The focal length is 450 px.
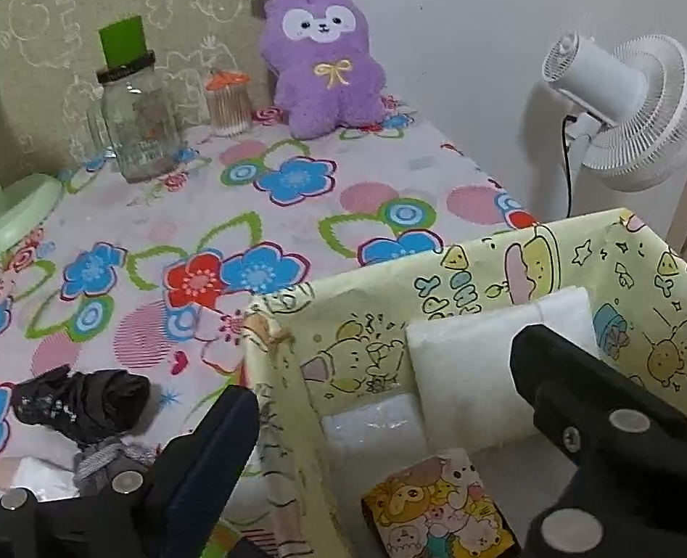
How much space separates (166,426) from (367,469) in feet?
0.415

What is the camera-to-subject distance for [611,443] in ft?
0.184

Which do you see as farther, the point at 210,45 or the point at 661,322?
the point at 210,45

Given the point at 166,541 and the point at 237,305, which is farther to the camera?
the point at 237,305

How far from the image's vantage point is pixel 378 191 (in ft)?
1.335

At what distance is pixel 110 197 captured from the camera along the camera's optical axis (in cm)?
47.1

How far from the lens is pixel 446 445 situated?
20.0 centimetres

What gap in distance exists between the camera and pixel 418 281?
18.4 centimetres

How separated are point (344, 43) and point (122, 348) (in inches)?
15.99

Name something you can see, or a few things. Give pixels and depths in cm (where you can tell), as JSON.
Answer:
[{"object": "glass jar", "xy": [136, 117]}, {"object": "floral table", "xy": [193, 212], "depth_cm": 41.8}, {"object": "small orange-lidded jar", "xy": [228, 104], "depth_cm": 52.0}, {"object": "folded white cloth", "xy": [469, 372], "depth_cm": 18.8}, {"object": "dark bundled cloth", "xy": [76, 401], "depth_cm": 23.2}, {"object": "yellow cartoon-print fabric bin", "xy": [483, 263], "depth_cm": 18.9}]

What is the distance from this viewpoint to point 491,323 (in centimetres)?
18.7

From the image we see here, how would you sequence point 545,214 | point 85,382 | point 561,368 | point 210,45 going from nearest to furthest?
point 561,368 < point 85,382 < point 210,45 < point 545,214

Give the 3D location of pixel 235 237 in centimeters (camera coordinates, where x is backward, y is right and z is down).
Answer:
(-37.7, -9.4, -3.5)

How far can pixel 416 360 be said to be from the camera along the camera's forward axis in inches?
7.45

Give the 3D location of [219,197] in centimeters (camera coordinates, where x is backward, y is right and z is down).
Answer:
(-43.3, -12.6, -8.1)

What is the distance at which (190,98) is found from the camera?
572 millimetres

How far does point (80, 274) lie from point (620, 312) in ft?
1.407

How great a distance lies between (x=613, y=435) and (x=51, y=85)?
69.4cm
